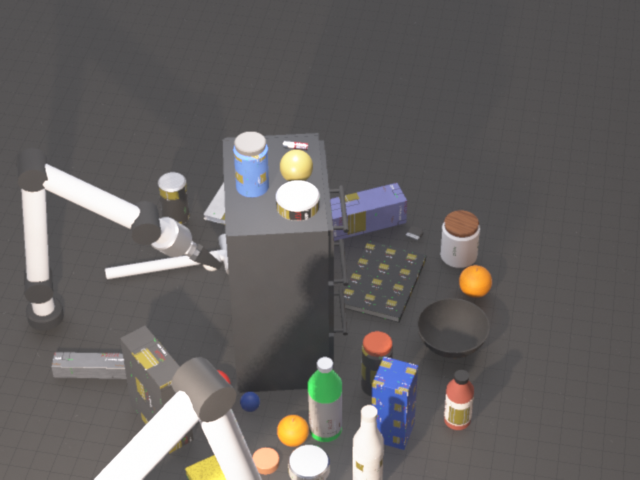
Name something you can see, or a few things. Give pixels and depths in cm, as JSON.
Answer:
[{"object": "ball", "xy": [296, 166], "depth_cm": 282.8}, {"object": "jar", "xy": [373, 357], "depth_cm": 300.3}]

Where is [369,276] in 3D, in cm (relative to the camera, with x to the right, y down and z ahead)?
(11.4, 8.4, 332.7)

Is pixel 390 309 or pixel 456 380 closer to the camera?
pixel 456 380

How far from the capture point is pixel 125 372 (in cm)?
312.3

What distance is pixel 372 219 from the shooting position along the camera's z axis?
3426mm

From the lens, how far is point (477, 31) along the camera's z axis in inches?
157.91

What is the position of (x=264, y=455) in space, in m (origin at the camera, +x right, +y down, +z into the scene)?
(-0.114, 0.444, 2.966)

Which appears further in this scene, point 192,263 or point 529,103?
point 529,103

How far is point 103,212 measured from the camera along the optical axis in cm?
296.1

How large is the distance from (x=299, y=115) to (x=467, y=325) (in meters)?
0.841

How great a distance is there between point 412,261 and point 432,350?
297mm

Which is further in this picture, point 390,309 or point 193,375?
point 390,309

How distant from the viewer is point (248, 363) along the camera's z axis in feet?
9.980

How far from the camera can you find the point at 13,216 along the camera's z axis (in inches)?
137.89

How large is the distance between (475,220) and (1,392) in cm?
113.1

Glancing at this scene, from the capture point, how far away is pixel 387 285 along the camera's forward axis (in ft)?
10.849

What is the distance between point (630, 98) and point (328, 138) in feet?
2.666

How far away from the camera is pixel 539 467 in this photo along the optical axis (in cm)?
296.4
